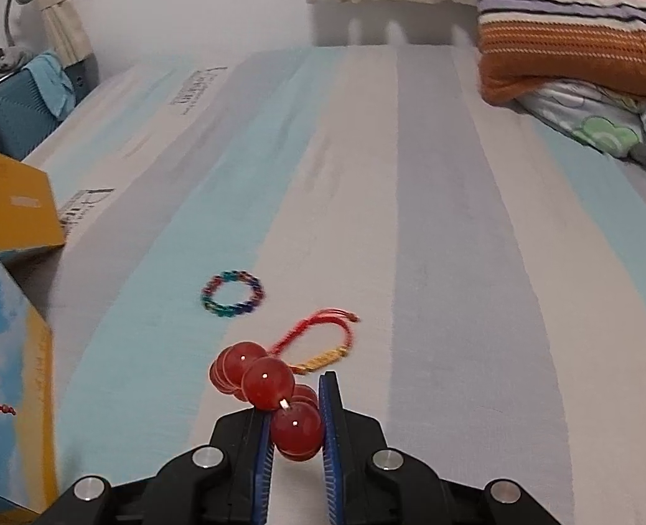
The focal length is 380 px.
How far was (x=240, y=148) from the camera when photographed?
642 millimetres

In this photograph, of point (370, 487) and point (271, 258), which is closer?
point (370, 487)

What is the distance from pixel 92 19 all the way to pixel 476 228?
1404mm

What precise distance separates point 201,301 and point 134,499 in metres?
0.32

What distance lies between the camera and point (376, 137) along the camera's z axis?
0.63 metres

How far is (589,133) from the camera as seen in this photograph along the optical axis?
23.61 inches

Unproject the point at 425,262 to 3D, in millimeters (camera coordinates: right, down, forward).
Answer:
(108, -1, 393)

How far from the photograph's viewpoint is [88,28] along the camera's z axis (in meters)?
1.00

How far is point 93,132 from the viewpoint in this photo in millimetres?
824

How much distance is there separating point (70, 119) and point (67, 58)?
0.32 m

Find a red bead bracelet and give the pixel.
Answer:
[267,382]

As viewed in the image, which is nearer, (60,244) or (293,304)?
(293,304)

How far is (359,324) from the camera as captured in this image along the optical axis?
1.109 feet

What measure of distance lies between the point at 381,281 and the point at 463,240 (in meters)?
0.12

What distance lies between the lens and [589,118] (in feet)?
1.92

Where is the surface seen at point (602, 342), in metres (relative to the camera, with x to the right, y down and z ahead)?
(0.272, 0.070, 0.294)

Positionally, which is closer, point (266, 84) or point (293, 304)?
point (293, 304)

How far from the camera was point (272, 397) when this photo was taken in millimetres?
98
